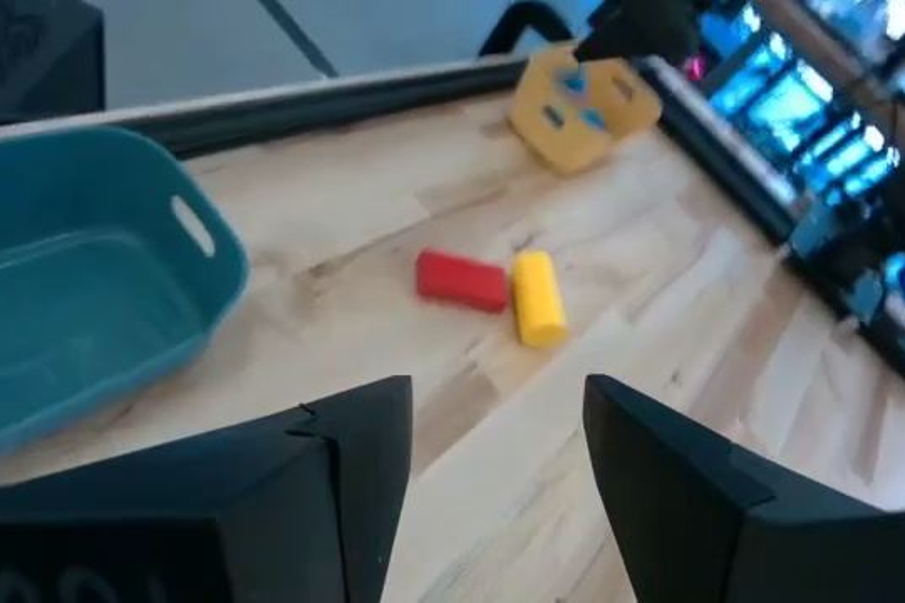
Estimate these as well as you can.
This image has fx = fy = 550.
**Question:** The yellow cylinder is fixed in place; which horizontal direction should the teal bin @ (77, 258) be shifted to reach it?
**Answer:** Right

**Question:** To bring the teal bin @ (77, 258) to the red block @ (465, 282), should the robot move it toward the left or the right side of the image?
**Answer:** Right

